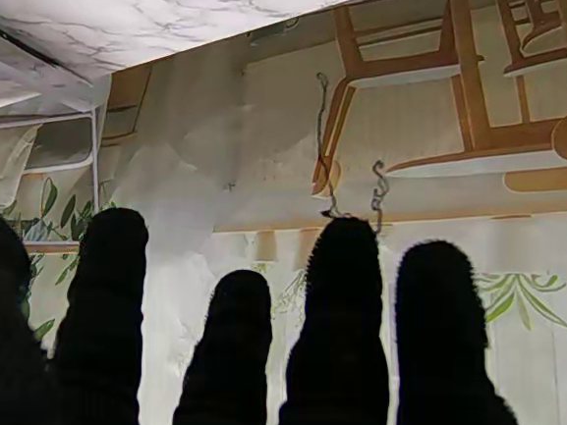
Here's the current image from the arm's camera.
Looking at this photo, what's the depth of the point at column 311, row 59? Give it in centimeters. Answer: 72.3 centimetres
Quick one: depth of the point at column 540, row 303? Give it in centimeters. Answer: 53.9 centimetres
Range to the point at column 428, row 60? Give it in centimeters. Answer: 65.3 centimetres
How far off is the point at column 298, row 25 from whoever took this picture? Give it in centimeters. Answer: 75.0 centimetres
